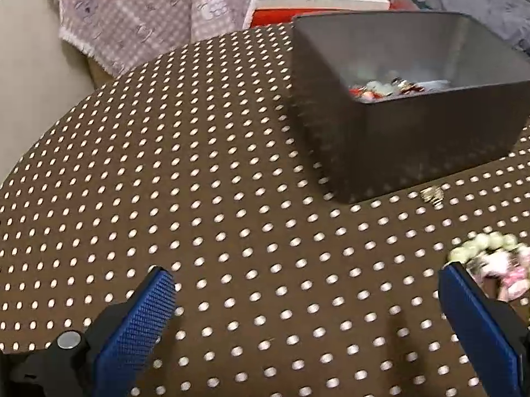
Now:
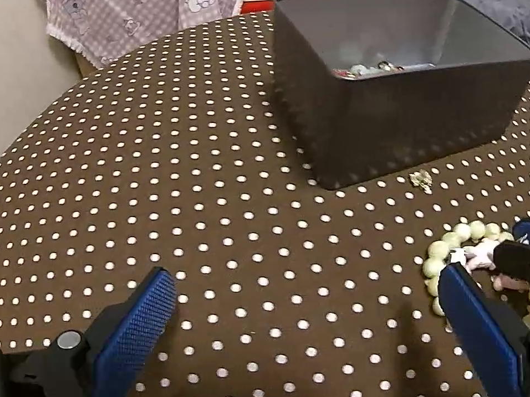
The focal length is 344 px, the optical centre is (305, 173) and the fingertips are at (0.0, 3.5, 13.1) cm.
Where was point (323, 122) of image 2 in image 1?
[340, 137]
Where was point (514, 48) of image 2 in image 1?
[525, 68]
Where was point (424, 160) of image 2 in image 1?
[436, 176]
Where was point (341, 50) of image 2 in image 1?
[357, 66]
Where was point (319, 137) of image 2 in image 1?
[335, 152]
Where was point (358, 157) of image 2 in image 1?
[373, 173]
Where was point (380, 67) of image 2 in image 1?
[394, 83]
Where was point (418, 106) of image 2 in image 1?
[433, 125]
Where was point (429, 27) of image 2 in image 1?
[443, 46]
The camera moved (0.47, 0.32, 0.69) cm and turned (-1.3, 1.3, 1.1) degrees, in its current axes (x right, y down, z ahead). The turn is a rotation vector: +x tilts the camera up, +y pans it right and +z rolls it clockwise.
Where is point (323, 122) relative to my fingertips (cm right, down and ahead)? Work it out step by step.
In image 1: (340, 137)
Lens distortion: small
With the camera's turn undone = (340, 137) rotated by (1.3, -1.3, -1.1) degrees = (331, 129)
Shift in x = 331 - 323 = 8 px, too small to triangulate
Estimated depth ≈ 14.8 cm
Right of the camera = (x - centre x) × depth / focal length = (323 - 305) × 14.8 / 344 = 0.8 cm
Down from the camera = (y - centre y) × depth / focal length = (122 - 173) × 14.8 / 344 = -2.2 cm
Offset = (right, down, depth) - fingertips = (0.8, -2.2, 14.8) - (0.0, 3.5, 13.1) = (0.8, -5.7, 1.7) cm
Would the fingertips close on that exact spot? no
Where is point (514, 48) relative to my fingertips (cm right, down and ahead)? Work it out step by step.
In image 1: (525, 68)
Lens distortion: too large to triangulate
Estimated depth ≈ 17.0 cm
Right of the camera ≈ 12.6 cm
Down from the camera ≈ -7.6 cm
Offset = (right, down, depth) - fingertips = (12.6, -7.6, 17.0) - (0.0, 3.5, 13.1) = (12.6, -11.1, 3.9) cm
Would the fingertips close on that exact spot? no
